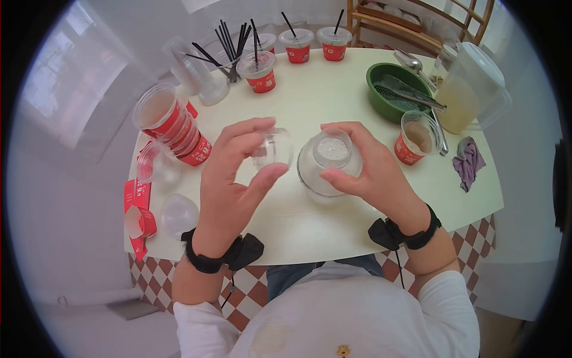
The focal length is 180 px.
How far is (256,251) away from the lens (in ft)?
0.742

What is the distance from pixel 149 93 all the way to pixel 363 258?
641mm

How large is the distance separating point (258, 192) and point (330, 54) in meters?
0.484

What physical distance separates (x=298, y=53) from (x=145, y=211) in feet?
1.958

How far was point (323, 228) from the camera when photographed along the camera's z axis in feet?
1.108

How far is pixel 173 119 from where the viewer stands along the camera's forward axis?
0.263 m

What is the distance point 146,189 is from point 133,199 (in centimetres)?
8.3

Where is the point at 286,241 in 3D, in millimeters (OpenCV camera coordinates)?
(-2, 105, 336)

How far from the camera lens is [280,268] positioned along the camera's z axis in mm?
476

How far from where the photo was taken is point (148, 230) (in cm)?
35.5

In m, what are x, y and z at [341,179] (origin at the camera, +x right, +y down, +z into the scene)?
(0.054, -0.006, 0.182)

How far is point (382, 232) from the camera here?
23.7 cm

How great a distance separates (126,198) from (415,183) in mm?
828

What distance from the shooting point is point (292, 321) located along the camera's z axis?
0.675ft

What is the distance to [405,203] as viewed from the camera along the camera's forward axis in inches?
6.77

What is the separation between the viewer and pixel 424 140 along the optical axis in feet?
1.004

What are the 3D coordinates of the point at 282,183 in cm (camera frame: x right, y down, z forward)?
(-1.0, -0.5, 33.1)

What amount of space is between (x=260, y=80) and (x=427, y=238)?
47.0 cm
